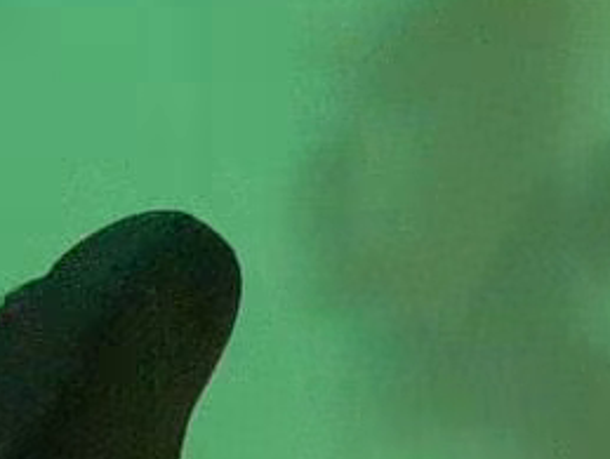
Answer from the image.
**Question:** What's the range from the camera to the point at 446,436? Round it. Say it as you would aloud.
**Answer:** thirty-three centimetres

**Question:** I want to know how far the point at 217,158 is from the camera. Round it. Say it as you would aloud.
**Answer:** twenty-seven centimetres

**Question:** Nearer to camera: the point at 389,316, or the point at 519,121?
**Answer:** the point at 519,121

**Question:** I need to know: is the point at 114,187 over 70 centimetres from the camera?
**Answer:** no

